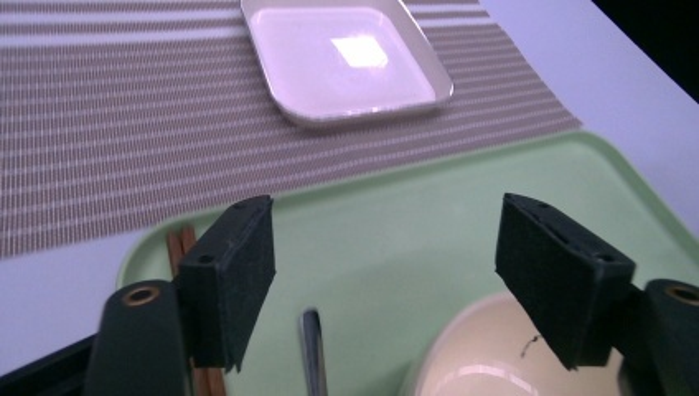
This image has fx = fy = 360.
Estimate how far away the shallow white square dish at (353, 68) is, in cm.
30.6
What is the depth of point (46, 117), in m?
0.215
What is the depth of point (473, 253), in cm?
23.3
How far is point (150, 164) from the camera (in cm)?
21.5
